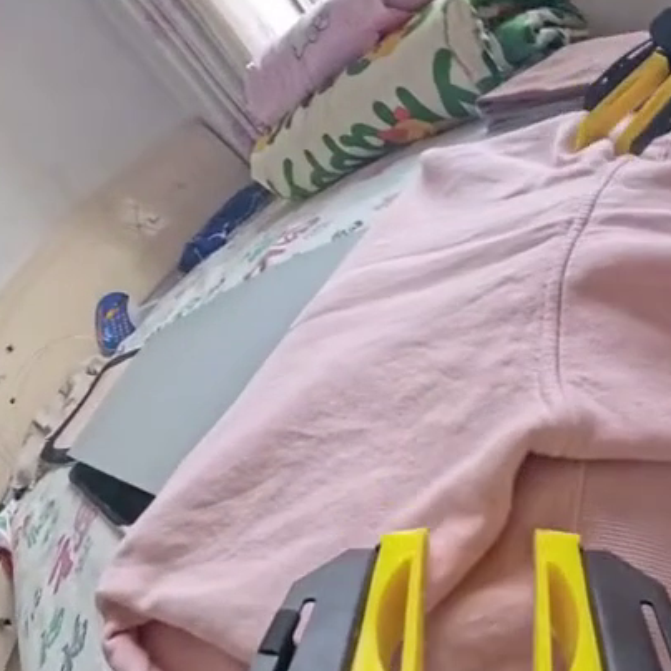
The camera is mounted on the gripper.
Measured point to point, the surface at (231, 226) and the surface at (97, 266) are 2.0 feet apart.
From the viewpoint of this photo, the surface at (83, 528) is 2.1 feet away.
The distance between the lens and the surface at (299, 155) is 4.5 feet.
